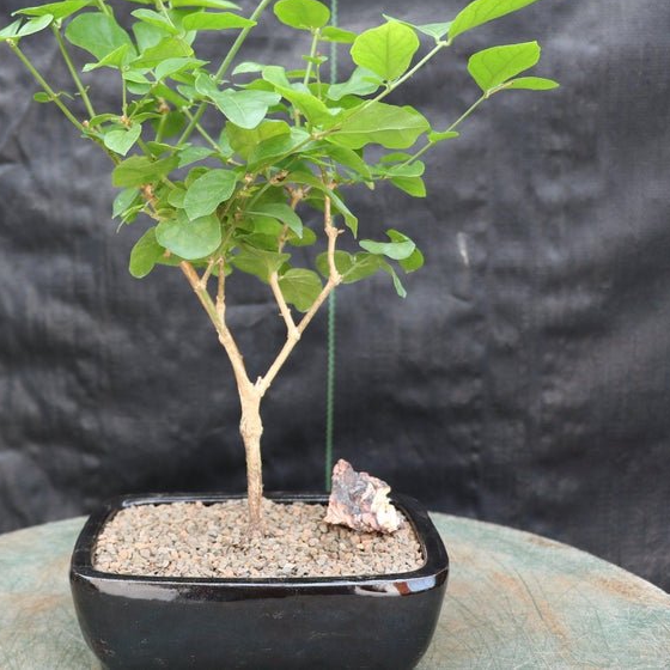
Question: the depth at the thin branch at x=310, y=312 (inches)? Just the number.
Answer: 32.4

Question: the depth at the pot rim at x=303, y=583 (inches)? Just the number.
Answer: 29.0

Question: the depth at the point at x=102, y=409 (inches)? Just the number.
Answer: 45.0

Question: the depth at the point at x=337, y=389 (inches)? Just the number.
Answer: 43.9

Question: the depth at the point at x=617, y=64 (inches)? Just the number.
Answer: 41.6

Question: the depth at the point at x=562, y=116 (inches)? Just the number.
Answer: 42.0

